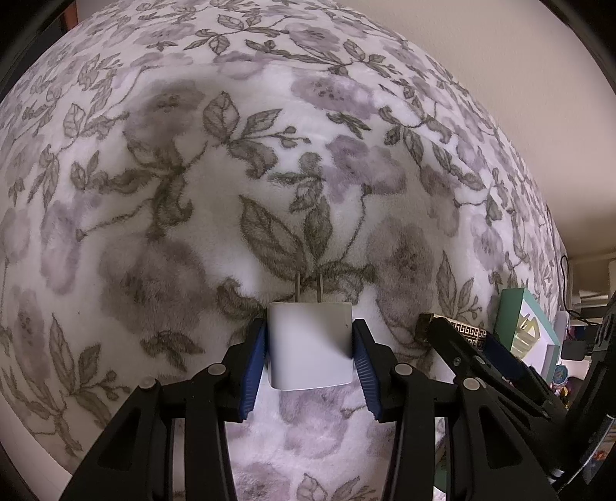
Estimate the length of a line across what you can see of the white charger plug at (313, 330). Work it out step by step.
Physical size ≈ 3.9 cm
Edges: (268, 332), (351, 330)
Size in the image = √((351 − 268)² + (332 − 330)²) = 83 px
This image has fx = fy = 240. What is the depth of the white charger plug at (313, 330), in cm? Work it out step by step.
Distance = focal length × physical size / size in the image = 240 × 3.9 / 83 = 11.3 cm
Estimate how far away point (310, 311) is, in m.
0.108
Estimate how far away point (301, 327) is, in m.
0.106
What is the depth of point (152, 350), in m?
0.105
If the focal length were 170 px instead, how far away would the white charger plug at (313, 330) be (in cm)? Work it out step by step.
Distance = focal length × physical size / size in the image = 170 × 3.9 / 83 = 8.0 cm
